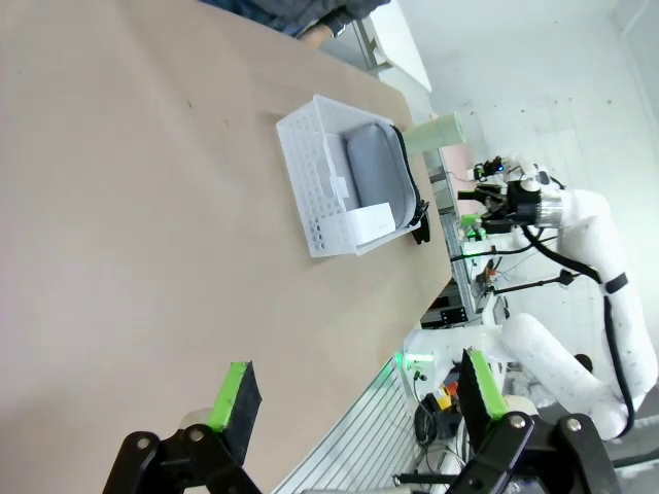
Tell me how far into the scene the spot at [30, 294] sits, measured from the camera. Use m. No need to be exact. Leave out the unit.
0.20
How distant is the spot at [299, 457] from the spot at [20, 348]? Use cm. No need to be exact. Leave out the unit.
33
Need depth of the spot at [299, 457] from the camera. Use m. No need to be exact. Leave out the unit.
0.40
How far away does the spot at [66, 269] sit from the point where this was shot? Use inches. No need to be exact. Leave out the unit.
9
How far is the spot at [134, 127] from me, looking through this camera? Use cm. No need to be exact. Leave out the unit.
30
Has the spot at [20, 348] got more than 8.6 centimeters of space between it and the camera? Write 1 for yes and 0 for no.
1
